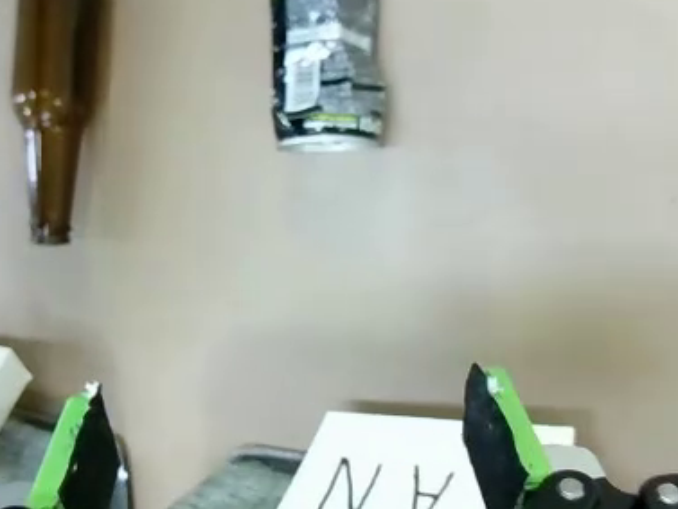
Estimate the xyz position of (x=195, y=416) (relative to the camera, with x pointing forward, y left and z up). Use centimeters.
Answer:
(38.7, 8.7, -10.0)

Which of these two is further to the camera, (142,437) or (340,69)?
(142,437)

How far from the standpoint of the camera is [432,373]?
0.341 meters

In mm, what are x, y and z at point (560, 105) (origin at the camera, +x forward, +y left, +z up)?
(311, -112, 73)

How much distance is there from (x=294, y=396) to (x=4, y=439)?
0.196 m

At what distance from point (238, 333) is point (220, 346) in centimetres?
1.4

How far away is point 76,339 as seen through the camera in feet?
1.348

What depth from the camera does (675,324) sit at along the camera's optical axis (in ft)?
0.989

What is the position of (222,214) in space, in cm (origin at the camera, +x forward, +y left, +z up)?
(37.1, 6.6, 2.3)

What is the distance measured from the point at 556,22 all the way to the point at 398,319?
17.4 centimetres

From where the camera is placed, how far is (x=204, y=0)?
0.364 meters

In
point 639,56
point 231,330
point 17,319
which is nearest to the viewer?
point 639,56

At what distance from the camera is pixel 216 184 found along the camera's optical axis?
1.213 ft

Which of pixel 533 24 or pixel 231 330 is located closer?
pixel 533 24

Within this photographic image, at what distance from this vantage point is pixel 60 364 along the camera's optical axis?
0.417 metres

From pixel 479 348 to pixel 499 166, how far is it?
9.3 centimetres

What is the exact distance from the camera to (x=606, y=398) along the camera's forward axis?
0.314 metres

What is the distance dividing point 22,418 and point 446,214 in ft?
1.055

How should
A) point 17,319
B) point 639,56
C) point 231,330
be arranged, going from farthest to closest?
point 17,319
point 231,330
point 639,56

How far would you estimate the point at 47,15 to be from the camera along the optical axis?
0.348 meters

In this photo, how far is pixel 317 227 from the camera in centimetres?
35.4

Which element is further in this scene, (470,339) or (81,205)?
(81,205)

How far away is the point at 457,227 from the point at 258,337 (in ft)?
0.421
